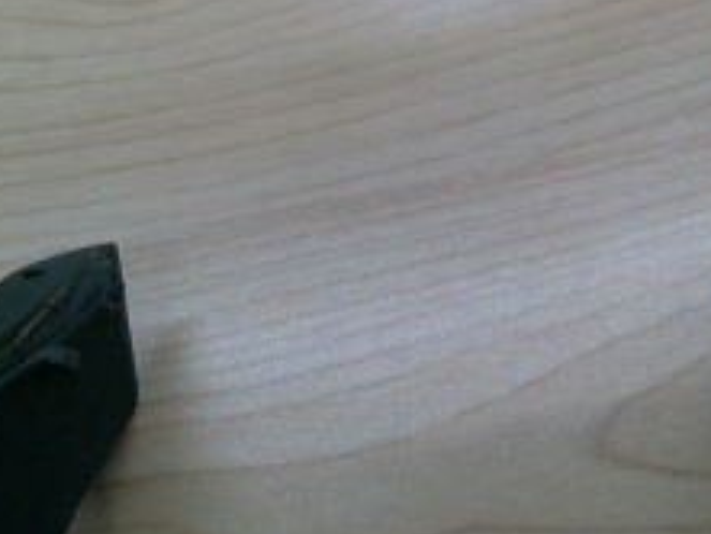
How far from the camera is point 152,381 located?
100 millimetres

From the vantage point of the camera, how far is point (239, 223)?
109 mm

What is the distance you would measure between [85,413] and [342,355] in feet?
0.116

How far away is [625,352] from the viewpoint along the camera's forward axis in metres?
0.096

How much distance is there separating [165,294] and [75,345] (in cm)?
3.1

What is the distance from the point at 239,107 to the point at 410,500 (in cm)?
6.8

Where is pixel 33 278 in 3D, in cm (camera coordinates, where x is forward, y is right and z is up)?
(7.7, -3.4, -0.1)

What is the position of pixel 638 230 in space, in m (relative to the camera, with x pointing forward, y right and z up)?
(0.103, 0.043, 0.006)

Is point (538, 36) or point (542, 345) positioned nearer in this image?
point (542, 345)

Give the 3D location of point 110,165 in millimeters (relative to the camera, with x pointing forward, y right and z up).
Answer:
(115, -39, 16)

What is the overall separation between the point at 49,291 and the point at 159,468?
0.033 m

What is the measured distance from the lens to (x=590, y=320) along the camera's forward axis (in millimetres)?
98

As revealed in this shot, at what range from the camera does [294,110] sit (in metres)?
0.116

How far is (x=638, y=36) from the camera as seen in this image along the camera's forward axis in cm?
11.8

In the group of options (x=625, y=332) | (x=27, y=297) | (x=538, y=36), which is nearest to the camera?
(x=27, y=297)

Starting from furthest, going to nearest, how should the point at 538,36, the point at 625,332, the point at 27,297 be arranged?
the point at 538,36 → the point at 625,332 → the point at 27,297

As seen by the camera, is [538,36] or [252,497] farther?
[538,36]

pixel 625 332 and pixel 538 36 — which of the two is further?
pixel 538 36

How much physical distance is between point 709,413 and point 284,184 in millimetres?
70

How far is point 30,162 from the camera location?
0.116 meters

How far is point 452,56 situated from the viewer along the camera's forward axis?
11.9 centimetres

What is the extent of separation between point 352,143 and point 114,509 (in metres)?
0.063

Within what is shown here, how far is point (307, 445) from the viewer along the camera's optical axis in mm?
95
